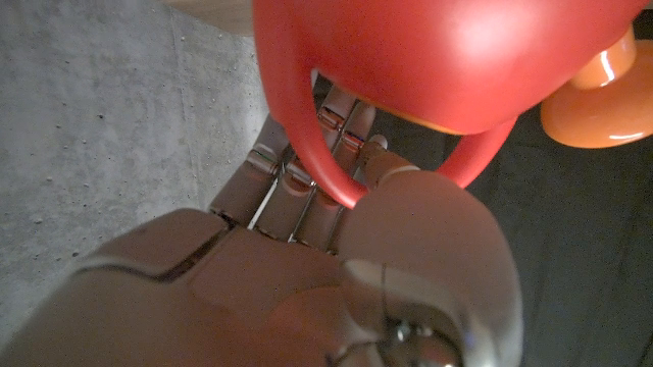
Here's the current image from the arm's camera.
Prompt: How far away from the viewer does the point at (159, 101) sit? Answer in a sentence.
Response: Relative to the camera, the point at (159, 101) sits at a depth of 0.341 metres.

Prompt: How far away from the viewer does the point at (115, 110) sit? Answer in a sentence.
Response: Relative to the camera, the point at (115, 110) sits at a depth of 0.293 metres.

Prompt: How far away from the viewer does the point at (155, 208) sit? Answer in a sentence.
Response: Relative to the camera, the point at (155, 208) sits at a depth of 0.357 metres.

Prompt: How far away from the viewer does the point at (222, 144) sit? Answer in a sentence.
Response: Relative to the camera, the point at (222, 144) sits at a depth of 0.462 metres.

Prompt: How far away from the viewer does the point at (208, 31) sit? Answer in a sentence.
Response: Relative to the camera, the point at (208, 31) sits at a depth of 0.396 metres.

